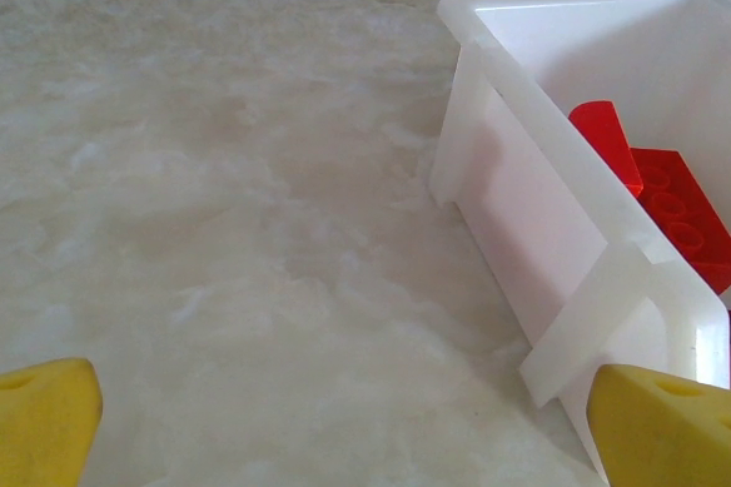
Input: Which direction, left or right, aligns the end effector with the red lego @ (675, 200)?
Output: Right
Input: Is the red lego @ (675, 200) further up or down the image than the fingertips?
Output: Up
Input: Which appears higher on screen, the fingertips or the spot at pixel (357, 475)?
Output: The fingertips
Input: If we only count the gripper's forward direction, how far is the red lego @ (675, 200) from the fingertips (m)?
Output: 0.109m
